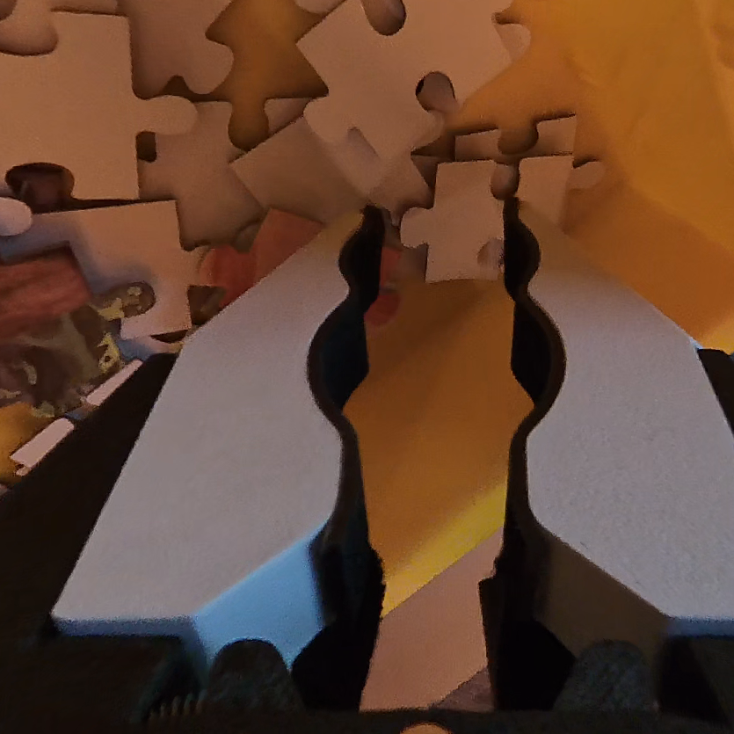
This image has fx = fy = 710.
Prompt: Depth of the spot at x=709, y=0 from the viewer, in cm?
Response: 9.1 centimeters

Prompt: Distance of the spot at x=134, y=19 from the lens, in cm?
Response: 11.6 centimeters

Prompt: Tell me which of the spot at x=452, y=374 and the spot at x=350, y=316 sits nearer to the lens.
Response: The spot at x=350, y=316

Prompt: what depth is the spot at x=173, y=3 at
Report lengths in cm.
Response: 11.6 centimeters

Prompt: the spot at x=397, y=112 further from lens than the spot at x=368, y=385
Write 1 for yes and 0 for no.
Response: 0

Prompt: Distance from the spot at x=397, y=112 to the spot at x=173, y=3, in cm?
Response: 4.5 centimeters

